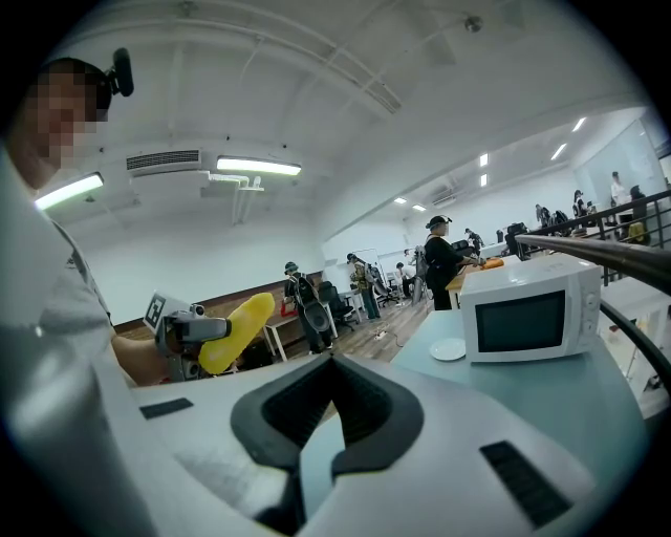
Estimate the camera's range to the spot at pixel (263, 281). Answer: Approximately 292 cm
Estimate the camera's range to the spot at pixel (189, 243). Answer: Approximately 220 cm
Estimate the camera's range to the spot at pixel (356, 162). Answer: Approximately 252 cm
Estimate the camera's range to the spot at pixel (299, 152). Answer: Approximately 228 cm
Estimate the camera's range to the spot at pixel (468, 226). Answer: Approximately 479 cm
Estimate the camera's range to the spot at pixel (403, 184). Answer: Approximately 211 cm
